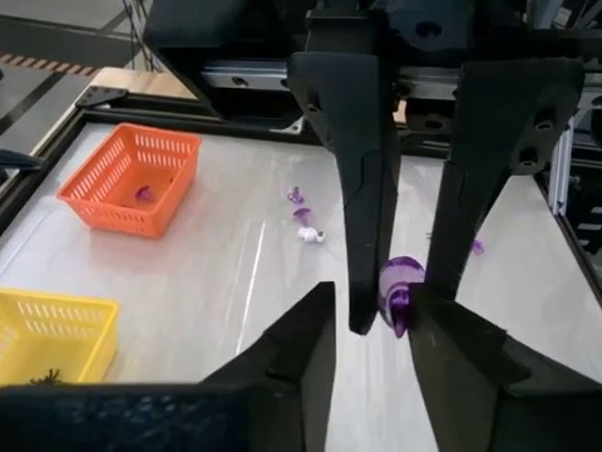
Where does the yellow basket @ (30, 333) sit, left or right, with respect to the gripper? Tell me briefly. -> Left, no doubt.
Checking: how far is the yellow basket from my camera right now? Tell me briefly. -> Roughly 37.8 cm from the viewpoint.
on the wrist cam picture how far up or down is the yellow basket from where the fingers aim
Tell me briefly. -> I'd say 16.4 cm down.
